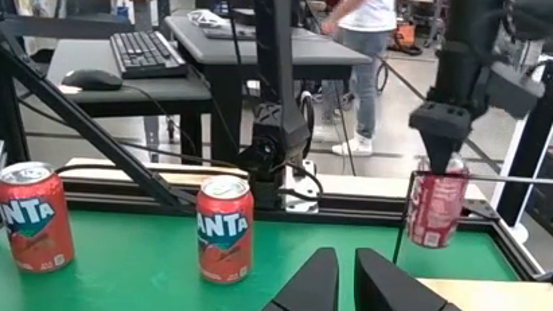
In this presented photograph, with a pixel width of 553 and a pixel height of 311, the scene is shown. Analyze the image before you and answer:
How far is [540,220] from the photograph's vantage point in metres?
2.34

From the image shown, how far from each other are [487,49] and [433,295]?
0.45 metres

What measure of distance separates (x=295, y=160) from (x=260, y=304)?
24.5cm

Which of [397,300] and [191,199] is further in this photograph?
[191,199]

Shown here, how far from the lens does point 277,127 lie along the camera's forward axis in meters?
0.62

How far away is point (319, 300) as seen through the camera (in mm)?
74

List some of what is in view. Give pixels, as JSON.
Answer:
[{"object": "person", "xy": [374, 8]}]

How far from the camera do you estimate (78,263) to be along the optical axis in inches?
21.67

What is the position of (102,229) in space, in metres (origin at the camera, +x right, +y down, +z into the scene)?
(-0.242, 0.104, 0.620)

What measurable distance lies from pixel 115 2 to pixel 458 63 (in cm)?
264.1

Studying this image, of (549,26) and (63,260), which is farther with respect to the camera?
(63,260)

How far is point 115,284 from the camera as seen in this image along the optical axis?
521 millimetres

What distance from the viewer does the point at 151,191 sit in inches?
25.61

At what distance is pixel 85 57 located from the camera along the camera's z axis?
1.20m

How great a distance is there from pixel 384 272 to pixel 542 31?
0.45 meters

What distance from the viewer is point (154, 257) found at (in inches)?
22.46

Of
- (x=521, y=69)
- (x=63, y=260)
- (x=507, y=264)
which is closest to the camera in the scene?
(x=521, y=69)

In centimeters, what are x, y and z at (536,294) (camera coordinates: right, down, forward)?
(30.0, 15.9, 47.5)
